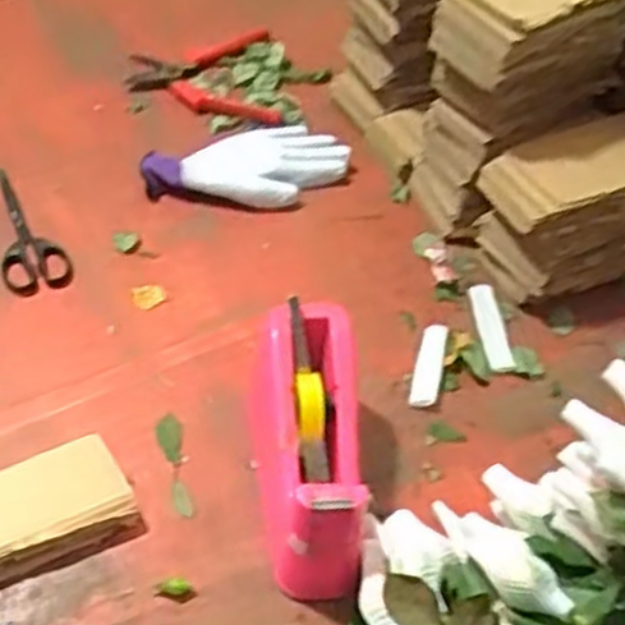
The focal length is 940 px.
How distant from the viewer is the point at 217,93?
1067 mm

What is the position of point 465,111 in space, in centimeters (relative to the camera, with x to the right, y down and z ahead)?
(12.8, -16.9, 88.9)

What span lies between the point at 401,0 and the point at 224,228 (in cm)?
26.2

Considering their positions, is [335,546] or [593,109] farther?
[593,109]

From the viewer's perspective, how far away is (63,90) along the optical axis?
1.06 m

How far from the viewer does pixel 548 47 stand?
0.83 meters

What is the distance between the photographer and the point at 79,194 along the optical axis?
37.17 inches

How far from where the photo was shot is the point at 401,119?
1027mm

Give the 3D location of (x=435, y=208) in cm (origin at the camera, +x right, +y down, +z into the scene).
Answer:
(11.5, -9.5, 97.1)

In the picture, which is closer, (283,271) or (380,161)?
(283,271)

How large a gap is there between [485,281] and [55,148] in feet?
1.50

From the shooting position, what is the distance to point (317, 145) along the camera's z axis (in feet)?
3.30

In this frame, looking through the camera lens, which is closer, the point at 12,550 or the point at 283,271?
the point at 12,550

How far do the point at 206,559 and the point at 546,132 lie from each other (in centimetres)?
49.2

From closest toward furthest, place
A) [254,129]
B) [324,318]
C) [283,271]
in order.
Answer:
1. [324,318]
2. [283,271]
3. [254,129]

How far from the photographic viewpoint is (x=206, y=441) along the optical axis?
0.78 m

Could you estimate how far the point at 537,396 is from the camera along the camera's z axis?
33.49 inches

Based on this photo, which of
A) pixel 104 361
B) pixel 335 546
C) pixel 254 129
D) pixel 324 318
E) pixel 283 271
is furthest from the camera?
pixel 254 129

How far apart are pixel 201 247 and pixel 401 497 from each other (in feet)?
1.05

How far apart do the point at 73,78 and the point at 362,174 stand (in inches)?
13.59

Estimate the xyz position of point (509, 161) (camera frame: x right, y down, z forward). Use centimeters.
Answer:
(16.3, -12.3, 86.9)

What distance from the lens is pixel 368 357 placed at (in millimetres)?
846

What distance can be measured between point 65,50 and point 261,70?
0.23 metres
